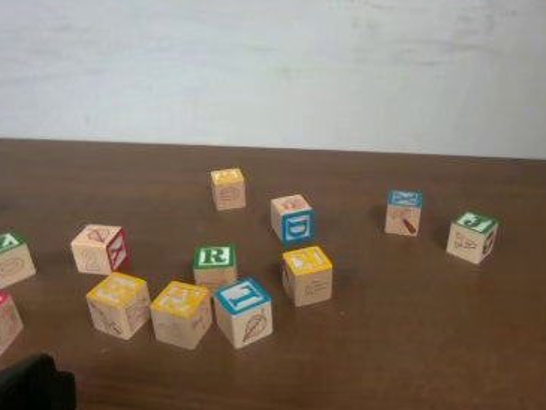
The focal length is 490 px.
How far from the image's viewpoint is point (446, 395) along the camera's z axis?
296 millimetres

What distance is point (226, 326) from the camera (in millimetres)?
334

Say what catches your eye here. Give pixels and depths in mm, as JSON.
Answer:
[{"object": "white wall", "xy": [271, 29], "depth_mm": 582}]

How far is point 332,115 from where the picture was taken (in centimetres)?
62.5

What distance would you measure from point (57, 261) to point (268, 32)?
1.145 ft

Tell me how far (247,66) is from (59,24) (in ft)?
0.786

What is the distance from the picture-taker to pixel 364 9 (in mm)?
556

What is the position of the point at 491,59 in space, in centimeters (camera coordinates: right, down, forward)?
(26.0, -17.3, 56.2)

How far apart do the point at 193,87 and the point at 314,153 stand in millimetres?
178

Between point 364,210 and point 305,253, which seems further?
point 364,210

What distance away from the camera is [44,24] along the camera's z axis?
0.617 metres

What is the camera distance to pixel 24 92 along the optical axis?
666mm

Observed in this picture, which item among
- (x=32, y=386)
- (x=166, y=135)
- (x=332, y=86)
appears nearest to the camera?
(x=32, y=386)

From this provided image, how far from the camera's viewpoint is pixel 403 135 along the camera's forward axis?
62.4 cm

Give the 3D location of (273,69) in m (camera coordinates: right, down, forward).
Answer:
(0.001, -0.169, 0.606)

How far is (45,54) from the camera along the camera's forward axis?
2.087 ft

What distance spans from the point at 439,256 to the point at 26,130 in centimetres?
58.2

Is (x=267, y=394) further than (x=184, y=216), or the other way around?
(x=184, y=216)
